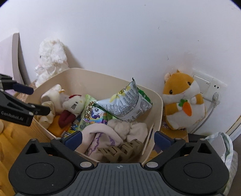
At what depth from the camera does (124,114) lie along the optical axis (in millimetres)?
216

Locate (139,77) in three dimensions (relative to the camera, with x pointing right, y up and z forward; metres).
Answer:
(0.063, 0.095, 0.345)

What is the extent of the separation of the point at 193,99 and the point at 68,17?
447mm

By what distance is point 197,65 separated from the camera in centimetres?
26.0

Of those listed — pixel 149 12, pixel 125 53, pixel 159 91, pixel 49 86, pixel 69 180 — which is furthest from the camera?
pixel 159 91

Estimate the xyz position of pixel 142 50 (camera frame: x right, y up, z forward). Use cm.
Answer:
(6.3, 16.2, 28.8)

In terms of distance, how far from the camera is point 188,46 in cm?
23.8

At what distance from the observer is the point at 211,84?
0.898 ft

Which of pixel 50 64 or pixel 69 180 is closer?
pixel 69 180

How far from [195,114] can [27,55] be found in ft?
2.438

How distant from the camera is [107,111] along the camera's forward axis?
0.219m

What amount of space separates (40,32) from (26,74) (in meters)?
0.301

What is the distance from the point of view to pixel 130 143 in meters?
0.204

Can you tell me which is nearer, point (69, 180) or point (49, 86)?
point (69, 180)

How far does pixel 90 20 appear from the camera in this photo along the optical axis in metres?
0.260

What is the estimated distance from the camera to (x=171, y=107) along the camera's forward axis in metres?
0.282

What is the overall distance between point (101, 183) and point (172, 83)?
0.283 m
